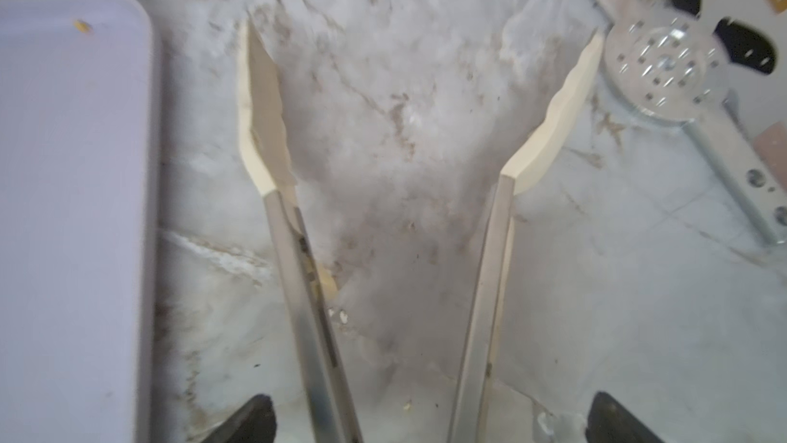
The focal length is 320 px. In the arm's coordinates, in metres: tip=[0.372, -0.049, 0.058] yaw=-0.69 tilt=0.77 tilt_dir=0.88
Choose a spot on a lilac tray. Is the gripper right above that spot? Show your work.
Lilac tray: at (68, 57)
Going straight down, the gripper lands at: (428, 388)
Gap right in the image ~ -0.187 m
Gap up in the image ~ 0.151 m
Image right, in the arm's axes = (cos(yaw), sin(yaw)) = (cos(-0.69), sin(-0.69)) = (0.771, -0.637)
Image up, in the arm's axes = (-sin(yaw), cos(yaw)) = (0.637, 0.771)
Move = gap right * image right + gap up * image up = -0.187 * (0.771, -0.637) + 0.151 * (0.637, 0.771) = (-0.048, 0.236) m
New position = tip + move = (0.372, -0.049) + (-0.048, 0.236) = (0.324, 0.187) m
Length of the move = sqrt((-0.048)**2 + 0.236**2) = 0.241 m
Lined up (within 0.02 m)? 0.241 >= 0.02, so no
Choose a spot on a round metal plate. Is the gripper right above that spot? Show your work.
Round metal plate: at (667, 62)
Going straight down, the gripper lands at: (428, 388)
Gap right in the image ~ 0.130 m
Gap up in the image ~ 0.151 m
Image right, in the arm's axes = (cos(yaw), sin(yaw)) = (cos(-0.69), sin(-0.69)) = (0.771, -0.637)
Image up, in the arm's axes = (-sin(yaw), cos(yaw)) = (0.637, 0.771)
Move = gap right * image right + gap up * image up = 0.130 * (0.771, -0.637) + 0.151 * (0.637, 0.771) = (0.196, 0.034) m
New position = tip + move = (0.372, -0.049) + (0.196, 0.034) = (0.568, -0.015) m
Length of the move = sqrt(0.196**2 + 0.034**2) = 0.199 m
Lined up (within 0.02 m)? 0.199 >= 0.02, so no
